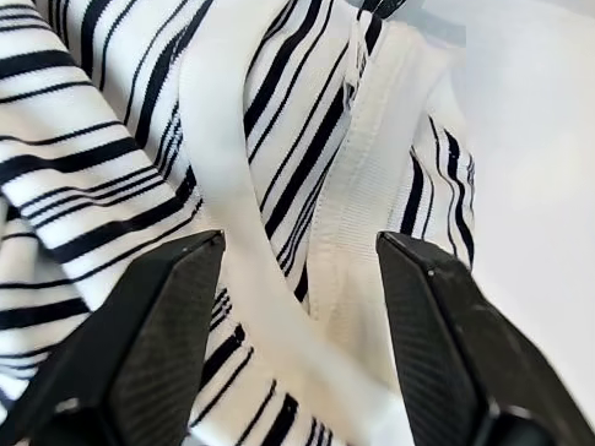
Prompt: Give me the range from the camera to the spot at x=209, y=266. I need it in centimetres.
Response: 8.6cm

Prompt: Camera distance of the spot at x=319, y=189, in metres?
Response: 0.133m

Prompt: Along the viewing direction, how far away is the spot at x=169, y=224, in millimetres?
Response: 101mm

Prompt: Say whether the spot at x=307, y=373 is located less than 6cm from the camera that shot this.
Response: no

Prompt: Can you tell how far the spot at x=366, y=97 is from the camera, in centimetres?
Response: 14.8cm

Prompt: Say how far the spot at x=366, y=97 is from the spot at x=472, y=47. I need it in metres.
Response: 0.103m

